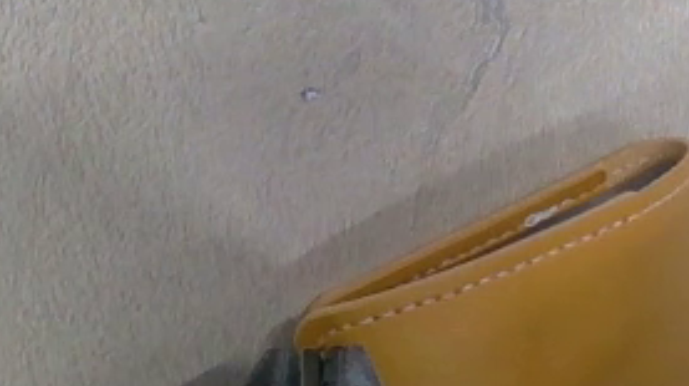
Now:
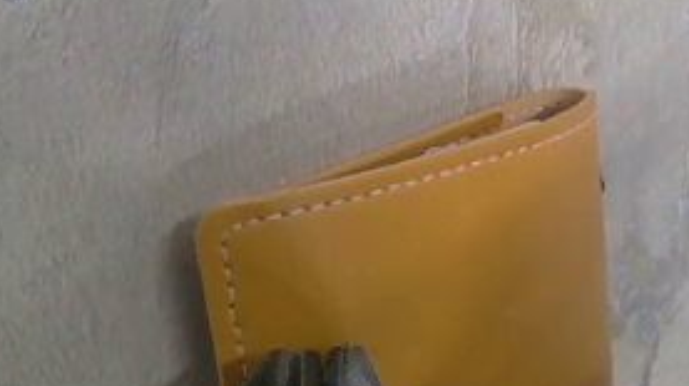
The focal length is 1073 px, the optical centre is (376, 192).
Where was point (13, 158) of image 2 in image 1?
[296, 235]
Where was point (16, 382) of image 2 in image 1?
out of view
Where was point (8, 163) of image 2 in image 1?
[292, 239]
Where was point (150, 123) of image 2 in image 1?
[409, 210]
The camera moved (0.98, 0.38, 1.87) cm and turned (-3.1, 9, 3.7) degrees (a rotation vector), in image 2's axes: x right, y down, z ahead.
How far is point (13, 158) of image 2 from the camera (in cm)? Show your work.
Same point in image 1: (296, 235)
Lens distortion: small
Without the rotation = (296, 235) rotated by (3.1, -9, -3.7) degrees = (124, 188)
Shift in x = 124 - 13 = 111 px
Pixels from centre = 124 - 376 = -252 px
Depth = (focal length · move right - pixels from centre · move ahead) / shift = (1073 · 0.98 - (-252) · 1.87) / 111 = (1051.54 - (-471.24)) / 111 = 1522.78 / 111 = 13.7 cm
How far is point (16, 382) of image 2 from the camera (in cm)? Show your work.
Same point in image 1: out of view, so can't triangulate
Estimated depth ≈ 14.0 cm
